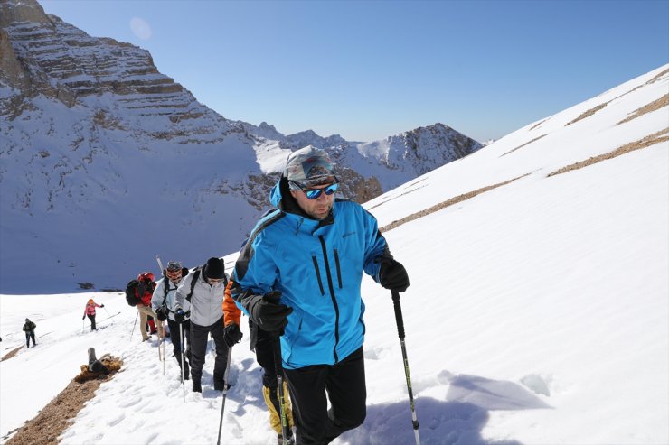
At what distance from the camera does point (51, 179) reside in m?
64.3

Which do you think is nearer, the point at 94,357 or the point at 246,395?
the point at 246,395

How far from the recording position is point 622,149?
12.4m

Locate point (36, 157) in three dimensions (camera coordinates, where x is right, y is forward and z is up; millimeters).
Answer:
(-52955, 65750, 11571)

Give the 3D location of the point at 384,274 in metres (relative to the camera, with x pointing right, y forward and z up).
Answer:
(0.43, 3.20, -0.45)

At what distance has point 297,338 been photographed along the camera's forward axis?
301 cm

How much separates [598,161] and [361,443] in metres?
12.6

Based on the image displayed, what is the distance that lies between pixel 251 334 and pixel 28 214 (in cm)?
7210

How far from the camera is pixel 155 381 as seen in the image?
286 inches

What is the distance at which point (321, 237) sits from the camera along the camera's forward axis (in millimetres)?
2912

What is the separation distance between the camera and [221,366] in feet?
19.9

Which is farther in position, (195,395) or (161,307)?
(161,307)

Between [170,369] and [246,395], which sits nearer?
[246,395]

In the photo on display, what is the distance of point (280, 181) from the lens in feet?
9.87

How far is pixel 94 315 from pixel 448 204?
15987mm

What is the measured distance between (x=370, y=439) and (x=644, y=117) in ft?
64.8

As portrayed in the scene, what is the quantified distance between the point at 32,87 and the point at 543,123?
303 ft

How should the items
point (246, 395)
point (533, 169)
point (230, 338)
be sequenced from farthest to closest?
1. point (533, 169)
2. point (246, 395)
3. point (230, 338)

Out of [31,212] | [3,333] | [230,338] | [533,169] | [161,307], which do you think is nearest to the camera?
[230,338]

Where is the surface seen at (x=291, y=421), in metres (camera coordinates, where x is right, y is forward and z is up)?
(-0.46, 3.92, -2.12)

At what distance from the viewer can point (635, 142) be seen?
13.0 metres

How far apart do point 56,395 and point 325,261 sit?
30.1ft

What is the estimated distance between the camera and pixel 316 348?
3.00m
